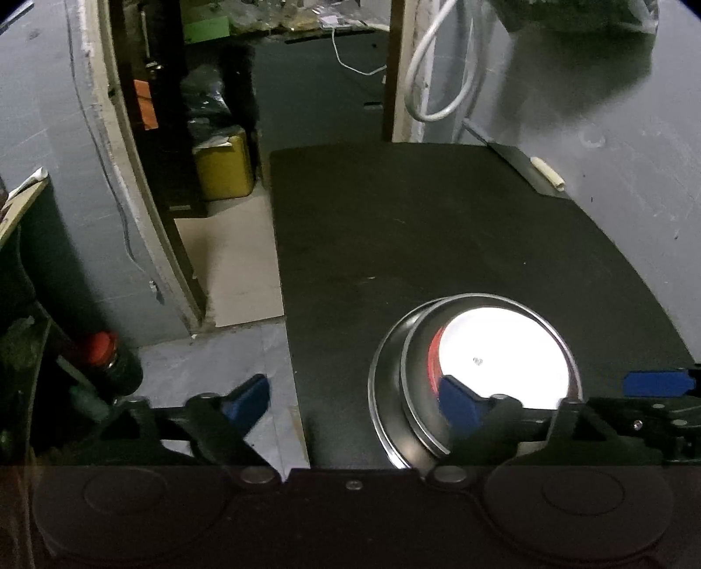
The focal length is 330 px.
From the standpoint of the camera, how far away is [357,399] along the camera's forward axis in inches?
9.21

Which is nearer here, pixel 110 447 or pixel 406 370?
pixel 110 447

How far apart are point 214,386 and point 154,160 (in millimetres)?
753

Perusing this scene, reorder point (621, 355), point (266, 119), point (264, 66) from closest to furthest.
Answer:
point (621, 355), point (264, 66), point (266, 119)

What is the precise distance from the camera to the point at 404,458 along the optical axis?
6.91 inches

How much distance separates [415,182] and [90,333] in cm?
111.2

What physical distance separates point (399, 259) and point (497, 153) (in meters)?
0.38

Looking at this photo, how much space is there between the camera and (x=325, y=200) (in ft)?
1.29

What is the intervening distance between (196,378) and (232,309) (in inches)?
12.29

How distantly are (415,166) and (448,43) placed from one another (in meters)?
0.43

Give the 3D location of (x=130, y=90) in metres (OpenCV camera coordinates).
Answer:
(-0.560, -0.526, 0.545)

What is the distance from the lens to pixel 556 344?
0.17 metres

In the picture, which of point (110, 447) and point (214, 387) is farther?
point (214, 387)

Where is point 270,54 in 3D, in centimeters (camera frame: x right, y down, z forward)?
(-26.9, -78.8, 80.8)

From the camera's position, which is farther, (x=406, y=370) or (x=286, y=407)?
(x=286, y=407)

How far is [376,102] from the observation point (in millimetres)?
1028

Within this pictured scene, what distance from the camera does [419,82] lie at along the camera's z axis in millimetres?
666

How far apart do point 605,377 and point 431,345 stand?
21.4cm

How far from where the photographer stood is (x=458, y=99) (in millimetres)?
624

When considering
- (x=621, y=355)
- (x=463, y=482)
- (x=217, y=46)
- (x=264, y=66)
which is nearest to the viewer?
(x=463, y=482)

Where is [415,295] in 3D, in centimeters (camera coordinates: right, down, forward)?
(5.6, -0.5, 30.0)

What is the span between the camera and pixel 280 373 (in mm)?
1057

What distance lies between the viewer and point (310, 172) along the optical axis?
439mm
